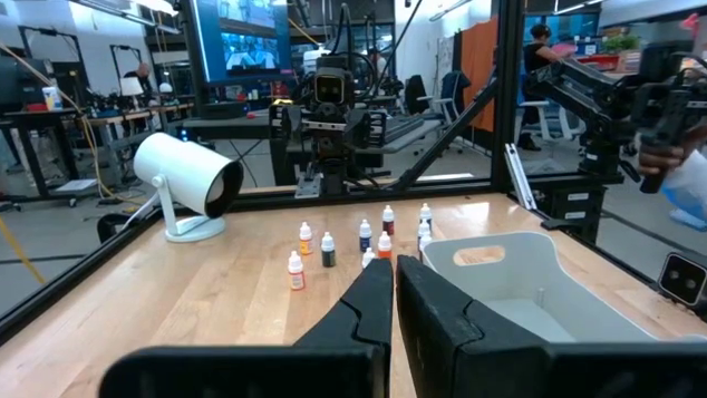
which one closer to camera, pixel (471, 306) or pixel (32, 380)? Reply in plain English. When pixel (471, 306) and pixel (32, 380) are compared by distance to the camera, the closer is pixel (471, 306).
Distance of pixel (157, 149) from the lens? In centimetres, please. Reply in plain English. The scene depth at pixel (157, 149) is 57.9 centimeters.
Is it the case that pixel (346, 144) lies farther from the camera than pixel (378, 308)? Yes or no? yes
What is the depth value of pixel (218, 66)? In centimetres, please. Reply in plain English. Along the camera's viewing axis, pixel (218, 66) is 115.6 centimeters out.
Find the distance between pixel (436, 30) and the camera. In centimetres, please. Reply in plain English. The z-distance from the camera to pixel (436, 30) is 403.5 centimeters.
